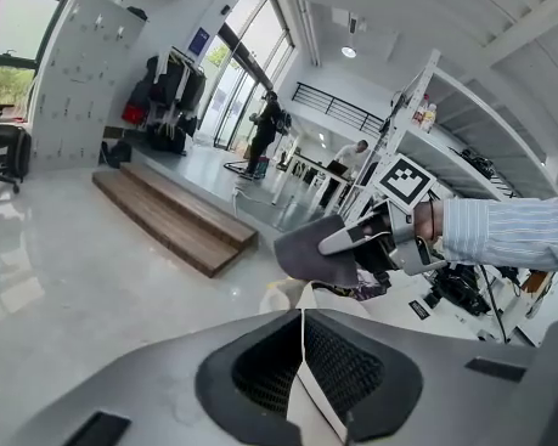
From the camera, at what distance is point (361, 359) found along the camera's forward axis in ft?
0.196

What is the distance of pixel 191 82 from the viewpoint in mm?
2369

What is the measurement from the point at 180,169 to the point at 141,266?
145.8 centimetres

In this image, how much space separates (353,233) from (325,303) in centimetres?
10.7

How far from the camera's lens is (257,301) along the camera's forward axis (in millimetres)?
1283

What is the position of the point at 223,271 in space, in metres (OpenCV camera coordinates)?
(-0.442, 0.381, 1.410)

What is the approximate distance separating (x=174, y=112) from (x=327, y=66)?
6110mm

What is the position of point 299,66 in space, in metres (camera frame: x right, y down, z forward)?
(0.612, -5.677, 5.390)

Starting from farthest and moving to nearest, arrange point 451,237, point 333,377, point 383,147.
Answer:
point 383,147 > point 451,237 > point 333,377

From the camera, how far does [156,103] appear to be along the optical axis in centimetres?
230.2

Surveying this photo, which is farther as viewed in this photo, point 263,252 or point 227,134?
point 227,134

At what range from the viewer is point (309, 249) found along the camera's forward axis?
287mm

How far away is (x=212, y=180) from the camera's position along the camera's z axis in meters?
2.288

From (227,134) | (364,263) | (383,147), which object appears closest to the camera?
(364,263)

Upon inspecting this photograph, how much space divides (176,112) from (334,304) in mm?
3554

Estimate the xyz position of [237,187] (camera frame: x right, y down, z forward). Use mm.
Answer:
(-565, -477, 2465)

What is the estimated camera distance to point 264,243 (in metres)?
1.865

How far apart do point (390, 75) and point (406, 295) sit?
25.876 ft

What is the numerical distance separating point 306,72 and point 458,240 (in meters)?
8.083

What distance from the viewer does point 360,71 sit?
5.077 metres

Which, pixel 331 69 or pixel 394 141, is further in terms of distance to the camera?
pixel 331 69

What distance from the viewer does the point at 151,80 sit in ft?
6.374

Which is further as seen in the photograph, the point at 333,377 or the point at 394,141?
the point at 394,141
